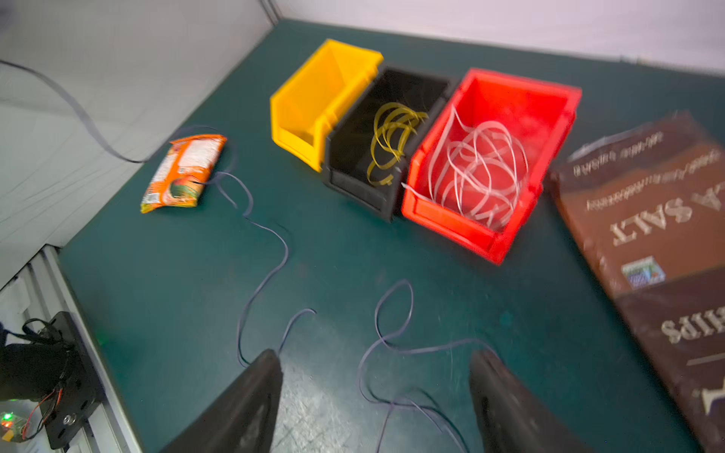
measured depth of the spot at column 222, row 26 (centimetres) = 61.8
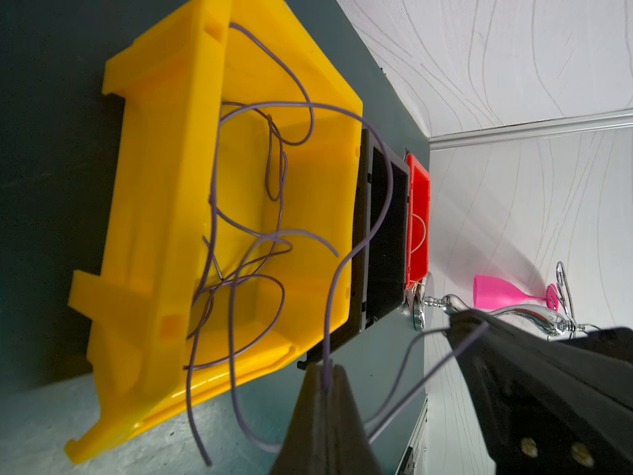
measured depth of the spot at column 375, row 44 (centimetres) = 39.8
